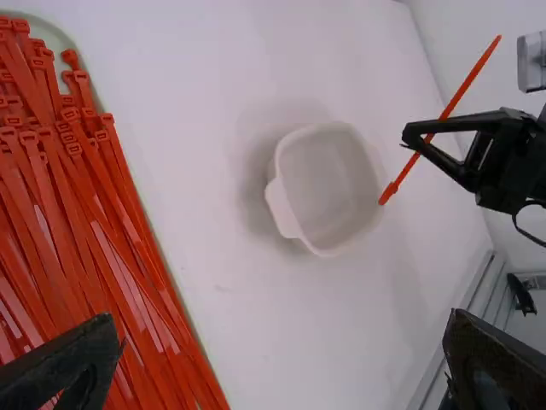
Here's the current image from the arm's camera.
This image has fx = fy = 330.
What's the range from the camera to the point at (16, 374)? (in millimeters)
That's 61 mm.
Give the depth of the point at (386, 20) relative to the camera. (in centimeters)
The point at (386, 20) sits about 73.0 cm away.
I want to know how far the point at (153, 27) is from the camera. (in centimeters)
That's 31.8 cm.
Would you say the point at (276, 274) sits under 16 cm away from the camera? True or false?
False.
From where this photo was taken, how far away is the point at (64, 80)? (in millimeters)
I'd say 247 mm.
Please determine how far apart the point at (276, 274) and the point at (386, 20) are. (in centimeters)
~65.8 cm
